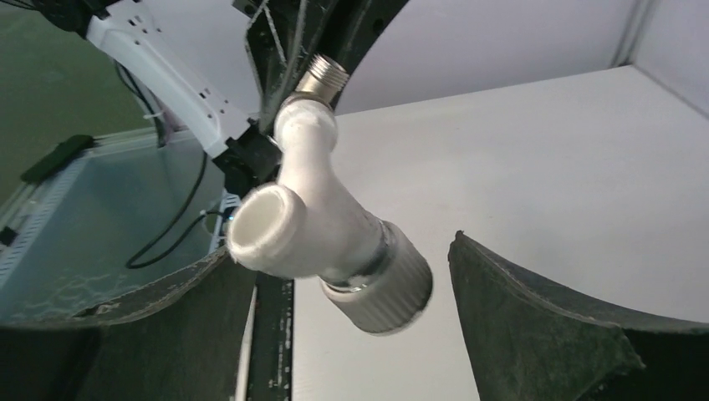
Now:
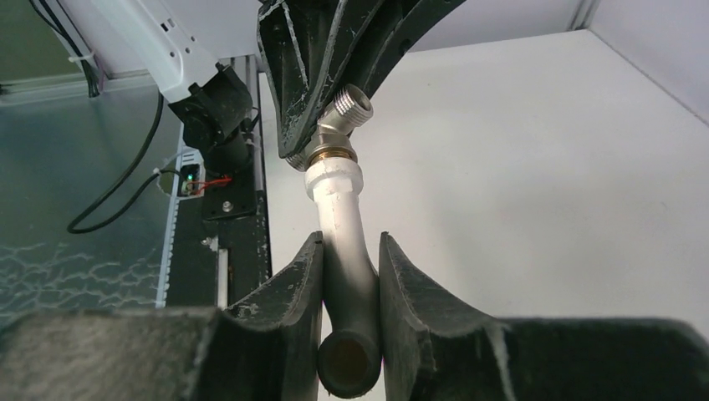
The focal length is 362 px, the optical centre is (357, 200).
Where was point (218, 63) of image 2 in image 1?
[249, 118]
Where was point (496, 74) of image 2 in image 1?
[528, 116]
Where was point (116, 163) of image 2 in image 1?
[172, 205]
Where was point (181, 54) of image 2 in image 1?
[217, 115]
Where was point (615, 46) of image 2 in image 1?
[664, 81]
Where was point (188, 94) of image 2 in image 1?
[226, 148]
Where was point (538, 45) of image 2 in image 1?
[576, 84]
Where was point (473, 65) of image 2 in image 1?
[505, 107]
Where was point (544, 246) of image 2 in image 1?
hidden
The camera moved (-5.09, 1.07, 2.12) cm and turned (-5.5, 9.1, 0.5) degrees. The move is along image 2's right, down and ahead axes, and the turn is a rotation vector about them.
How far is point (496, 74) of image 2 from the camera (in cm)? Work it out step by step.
Match in image 1: (528, 116)
Lens distortion: small
Corrected for the turn = (528, 116) rotated by (5.5, -9.1, -0.5) degrees = (465, 83)
Disparity in x = 465 - 496 = -31 px
Pixels from centre = 465 - 357 = 108 px
Depth = (focal length * move right - pixels from centre * move ahead) / disparity = (362 * (-5.09) - 108 * 2.12) / (-31) = (-1842.58 - 228.96) / (-31) = -2071.54 / (-31) = 66.8 cm
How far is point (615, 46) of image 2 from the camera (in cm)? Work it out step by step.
Match in image 1: (664, 81)
Lens distortion: small
Corrected for the turn = (664, 81) rotated by (5.5, -9.1, -0.5) degrees = (583, 55)
Disparity in x = 583 - 615 = -32 px
Pixels from centre = 583 - 357 = 226 px
Depth = (focal length * move right - pixels from centre * move ahead) / disparity = (362 * (-5.09) - 226 * 2.12) / (-32) = (-1842.58 - 479.12) / (-32) = -2321.7 / (-32) = 72.6 cm
